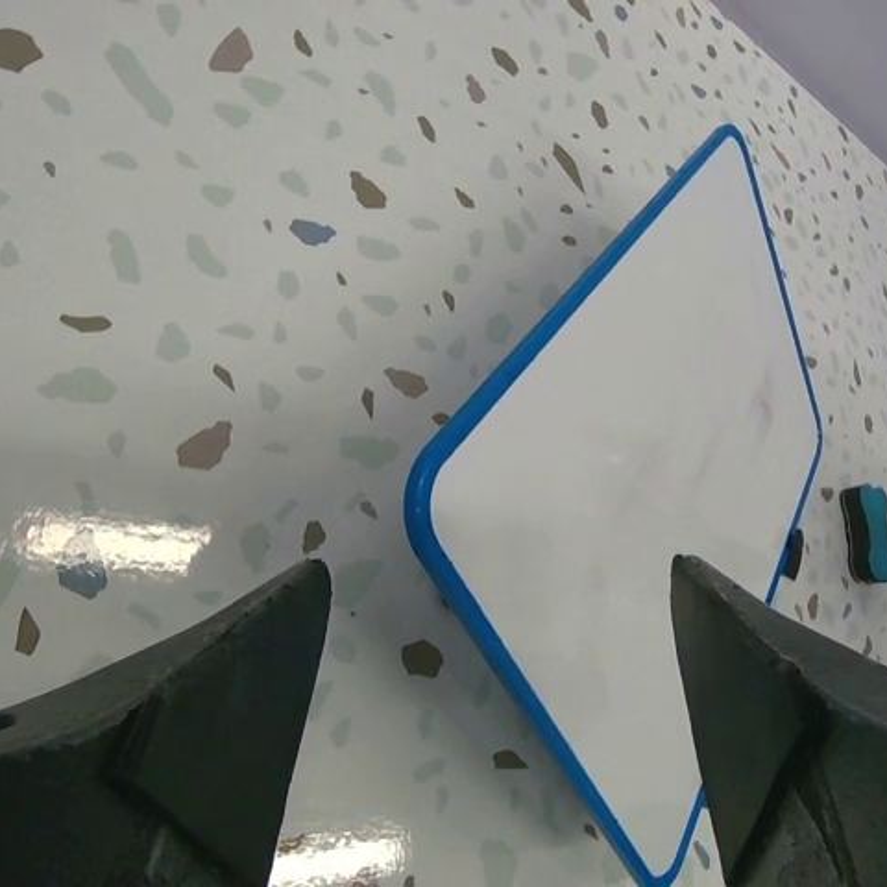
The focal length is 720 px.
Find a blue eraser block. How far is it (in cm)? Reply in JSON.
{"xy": [863, 503], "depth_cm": 52.5}
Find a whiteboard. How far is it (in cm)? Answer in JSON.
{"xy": [645, 433], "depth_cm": 27.0}
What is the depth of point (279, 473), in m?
0.26
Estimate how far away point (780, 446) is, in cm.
39.3
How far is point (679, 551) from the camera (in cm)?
28.7
